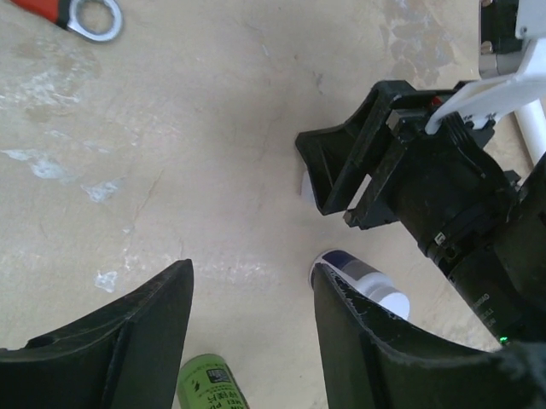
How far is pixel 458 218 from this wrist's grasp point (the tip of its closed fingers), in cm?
11.1

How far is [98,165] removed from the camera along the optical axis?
0.838 feet

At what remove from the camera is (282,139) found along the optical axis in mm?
310

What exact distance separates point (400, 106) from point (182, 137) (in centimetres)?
15.8

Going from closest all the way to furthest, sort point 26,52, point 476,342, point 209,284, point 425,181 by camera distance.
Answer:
point 425,181 → point 26,52 → point 209,284 → point 476,342

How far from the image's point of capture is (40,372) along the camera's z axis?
4.7 cm

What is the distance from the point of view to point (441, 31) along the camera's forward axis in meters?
0.355

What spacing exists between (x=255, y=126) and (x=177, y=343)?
0.689 feet

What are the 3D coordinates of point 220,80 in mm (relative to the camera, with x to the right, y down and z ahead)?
(-40, -94, 277)

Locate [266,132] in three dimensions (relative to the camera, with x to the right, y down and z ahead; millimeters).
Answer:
(-5, -59, 303)

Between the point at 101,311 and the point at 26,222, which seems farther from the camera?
the point at 26,222

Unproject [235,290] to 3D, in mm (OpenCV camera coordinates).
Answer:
(-33, 76, 326)

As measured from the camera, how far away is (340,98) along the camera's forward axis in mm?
325

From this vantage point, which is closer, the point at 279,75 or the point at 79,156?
the point at 79,156

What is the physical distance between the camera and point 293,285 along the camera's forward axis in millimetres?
351

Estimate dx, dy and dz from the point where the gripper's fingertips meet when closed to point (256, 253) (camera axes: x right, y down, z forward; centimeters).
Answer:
(-0.7, 1.8, 17.7)

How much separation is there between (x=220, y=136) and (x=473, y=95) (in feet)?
0.578

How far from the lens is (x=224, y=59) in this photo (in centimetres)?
27.5

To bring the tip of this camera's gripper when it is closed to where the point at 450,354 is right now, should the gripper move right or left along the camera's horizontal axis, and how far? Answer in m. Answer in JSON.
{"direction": "right", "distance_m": 0.037}

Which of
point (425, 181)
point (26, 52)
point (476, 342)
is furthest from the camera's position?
point (476, 342)

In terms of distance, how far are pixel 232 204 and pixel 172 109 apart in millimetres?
88

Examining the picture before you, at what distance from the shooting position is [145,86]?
25.6 cm

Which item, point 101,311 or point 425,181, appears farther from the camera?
point 425,181

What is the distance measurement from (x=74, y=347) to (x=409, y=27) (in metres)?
0.369

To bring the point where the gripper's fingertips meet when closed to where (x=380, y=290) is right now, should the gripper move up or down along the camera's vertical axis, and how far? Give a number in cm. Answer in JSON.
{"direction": "down", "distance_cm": 4.3}

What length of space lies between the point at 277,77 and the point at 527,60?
7.10 inches

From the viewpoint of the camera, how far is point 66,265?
26.2 cm
